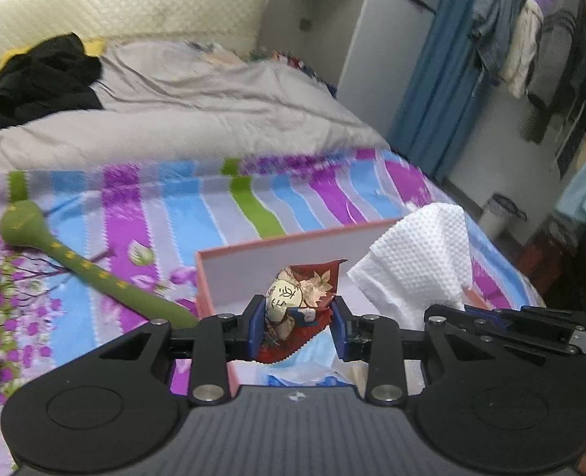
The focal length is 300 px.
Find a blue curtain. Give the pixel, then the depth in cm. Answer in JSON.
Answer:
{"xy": [433, 80], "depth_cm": 193.5}

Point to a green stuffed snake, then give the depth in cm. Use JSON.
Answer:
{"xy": [69, 258], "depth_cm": 37.2}

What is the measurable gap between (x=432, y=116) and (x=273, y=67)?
1.50 meters

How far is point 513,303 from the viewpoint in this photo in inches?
20.39

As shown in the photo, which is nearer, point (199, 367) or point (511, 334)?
point (199, 367)

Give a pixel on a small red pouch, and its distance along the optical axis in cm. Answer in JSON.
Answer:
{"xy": [299, 310], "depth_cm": 13.9}

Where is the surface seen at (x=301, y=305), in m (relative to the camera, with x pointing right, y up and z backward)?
(0.004, -0.032, -0.144)

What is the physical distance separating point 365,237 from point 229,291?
221mm

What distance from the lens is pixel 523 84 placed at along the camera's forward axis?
3.437ft

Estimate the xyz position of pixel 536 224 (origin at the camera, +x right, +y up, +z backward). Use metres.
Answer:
(1.744, 0.086, -1.644)

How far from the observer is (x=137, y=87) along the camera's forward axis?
2.469 ft

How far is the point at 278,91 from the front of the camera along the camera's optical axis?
97.9 cm

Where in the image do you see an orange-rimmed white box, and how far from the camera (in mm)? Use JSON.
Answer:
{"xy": [259, 258], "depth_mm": 388}

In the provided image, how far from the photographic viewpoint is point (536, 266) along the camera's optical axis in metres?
1.26

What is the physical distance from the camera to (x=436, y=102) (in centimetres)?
195.4

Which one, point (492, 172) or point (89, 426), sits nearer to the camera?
point (89, 426)

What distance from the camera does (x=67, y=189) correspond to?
464 millimetres

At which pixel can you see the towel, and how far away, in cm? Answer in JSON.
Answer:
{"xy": [417, 262], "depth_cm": 19.4}

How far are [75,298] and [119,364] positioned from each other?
15.93 inches

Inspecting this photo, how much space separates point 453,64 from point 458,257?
2.28m

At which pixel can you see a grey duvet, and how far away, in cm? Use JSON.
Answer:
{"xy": [202, 112], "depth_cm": 67.6}

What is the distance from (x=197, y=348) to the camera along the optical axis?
0.264 ft

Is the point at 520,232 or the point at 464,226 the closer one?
the point at 464,226
